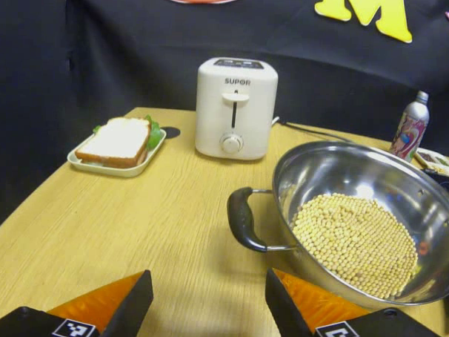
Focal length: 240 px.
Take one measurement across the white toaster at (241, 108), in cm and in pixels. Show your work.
Physical size ≈ 10.8 cm
Opposite edges: (196, 105), (272, 111)
Size in pixels = √((272 − 196)² + (111 − 105)²) = 76 px
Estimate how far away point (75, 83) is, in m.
0.517
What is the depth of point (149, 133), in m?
0.362
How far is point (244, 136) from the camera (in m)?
0.337
